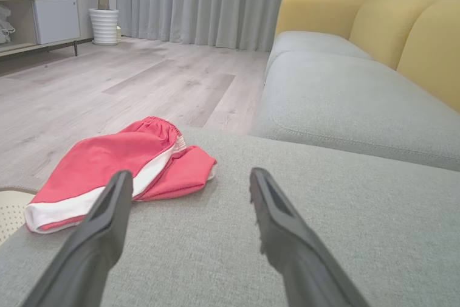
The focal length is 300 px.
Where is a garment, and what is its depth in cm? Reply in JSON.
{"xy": [147, 151], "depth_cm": 38.1}
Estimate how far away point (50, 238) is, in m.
0.301
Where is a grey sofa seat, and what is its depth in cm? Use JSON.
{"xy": [341, 104], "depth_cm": 75.3}
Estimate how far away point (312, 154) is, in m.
0.476
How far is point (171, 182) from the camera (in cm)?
34.9
